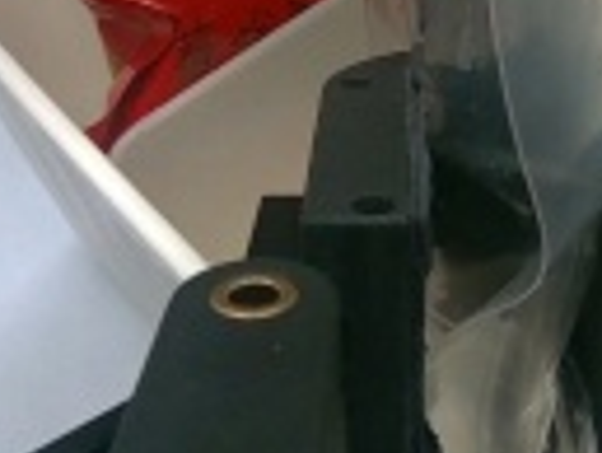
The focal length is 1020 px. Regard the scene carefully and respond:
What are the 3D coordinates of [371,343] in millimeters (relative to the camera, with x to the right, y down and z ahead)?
(6, 10, 85)

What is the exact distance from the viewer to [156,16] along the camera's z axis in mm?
165

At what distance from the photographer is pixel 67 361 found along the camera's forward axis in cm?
22.3

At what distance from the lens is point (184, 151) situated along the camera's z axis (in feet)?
0.561

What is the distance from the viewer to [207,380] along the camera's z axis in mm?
69

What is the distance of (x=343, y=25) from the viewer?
0.180 metres

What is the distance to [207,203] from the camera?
178 millimetres

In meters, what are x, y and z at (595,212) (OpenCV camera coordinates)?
(0.027, -0.001, 0.089)

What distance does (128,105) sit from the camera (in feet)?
0.534

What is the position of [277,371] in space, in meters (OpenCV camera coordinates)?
(-0.001, 0.010, 0.070)

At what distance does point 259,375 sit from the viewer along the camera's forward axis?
0.069 metres

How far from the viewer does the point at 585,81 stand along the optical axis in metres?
0.085
